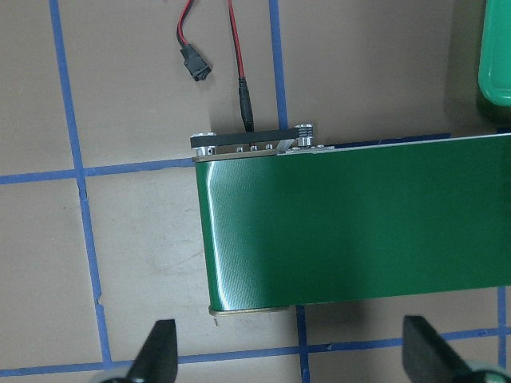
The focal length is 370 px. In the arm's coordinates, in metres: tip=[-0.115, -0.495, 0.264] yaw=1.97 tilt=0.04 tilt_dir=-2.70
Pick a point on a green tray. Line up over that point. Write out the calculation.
Green tray: pixel (496, 49)
Spot straight below the gripper: (272, 235)
Offset right in the picture ≈ 0.249 m
Offset up in the picture ≈ 0.190 m
Picture right, in the arm's axes = (cos(yaw), sin(yaw)) = (cos(1.97), sin(1.97)) = (-0.389, 0.921)
Picture up, in the arm's axes = (-sin(yaw), cos(yaw)) = (-0.921, -0.389)
Move = offset right * picture right + offset up * picture up = 0.249 * (-0.389, 0.921) + 0.190 * (-0.921, -0.389) = (-0.272, 0.155) m
Goal = tip + move = (-0.115, -0.495) + (-0.272, 0.155) = (-0.387, -0.340) m
Distance to move = sqrt((-0.272)^2 + 0.155^2) = 0.313 m
Lined up before moving (within 0.02 m)? 0.313 >= 0.02, so no
